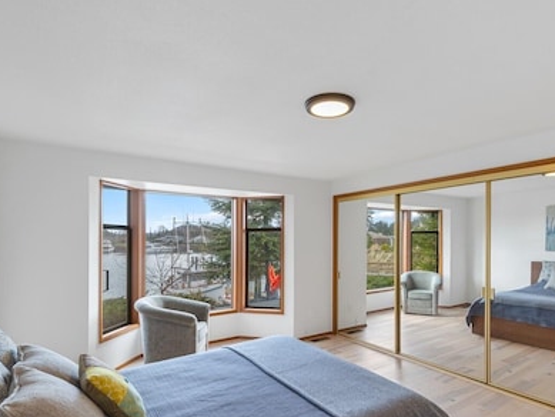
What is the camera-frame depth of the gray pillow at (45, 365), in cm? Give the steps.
Edge pixels: (18, 351), (79, 373)
Physical size parallel to the image plane ≈ 32.4 cm
Size in the image = sqrt((79 - 18)^2 + (373 - 351)^2) = 65 px
Focal length ≈ 350 px
Distance = focal length * physical size / size in the image = 350 * 32.4 / 65 = 174.5 cm
